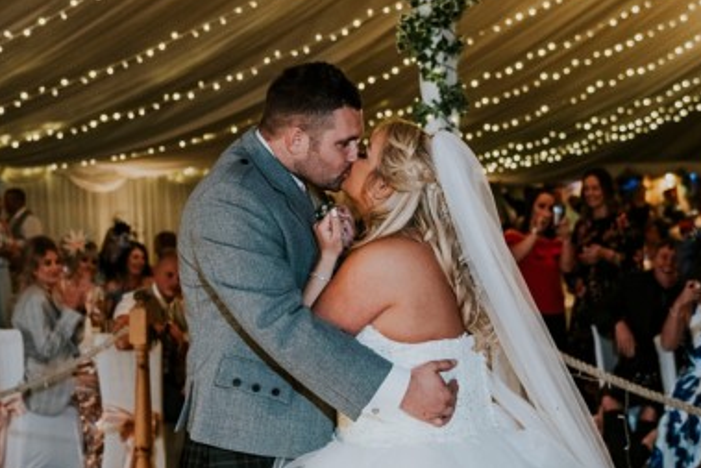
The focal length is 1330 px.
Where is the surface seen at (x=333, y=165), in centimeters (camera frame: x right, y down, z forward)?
(-3, -14, 271)

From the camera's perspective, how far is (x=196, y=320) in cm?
277

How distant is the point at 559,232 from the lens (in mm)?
7046

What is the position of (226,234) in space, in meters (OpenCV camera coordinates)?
(-0.24, 0.00, 2.63)

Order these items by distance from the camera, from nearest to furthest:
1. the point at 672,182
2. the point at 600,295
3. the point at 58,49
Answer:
1. the point at 600,295
2. the point at 58,49
3. the point at 672,182

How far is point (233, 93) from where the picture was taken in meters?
10.1

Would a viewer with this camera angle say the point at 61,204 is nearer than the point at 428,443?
No

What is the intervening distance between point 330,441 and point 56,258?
13.6 ft

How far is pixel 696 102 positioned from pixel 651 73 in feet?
8.50

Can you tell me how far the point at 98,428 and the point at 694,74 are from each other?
9457 mm

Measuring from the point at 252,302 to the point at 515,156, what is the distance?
48.7 ft

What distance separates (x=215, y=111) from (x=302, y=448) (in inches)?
320

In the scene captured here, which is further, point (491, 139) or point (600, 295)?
point (491, 139)

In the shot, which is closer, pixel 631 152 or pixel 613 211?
pixel 613 211

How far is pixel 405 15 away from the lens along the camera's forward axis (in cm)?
486

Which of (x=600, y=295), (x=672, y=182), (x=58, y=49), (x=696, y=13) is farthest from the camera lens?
(x=672, y=182)

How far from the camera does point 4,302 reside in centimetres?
910

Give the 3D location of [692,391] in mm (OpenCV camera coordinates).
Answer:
(1313, 602, 5153)

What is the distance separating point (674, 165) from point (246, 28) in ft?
38.8

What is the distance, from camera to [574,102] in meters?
13.5

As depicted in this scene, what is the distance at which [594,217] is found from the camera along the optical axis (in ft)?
22.7

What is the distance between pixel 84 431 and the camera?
20.6 feet

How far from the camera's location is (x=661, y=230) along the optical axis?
25.7ft
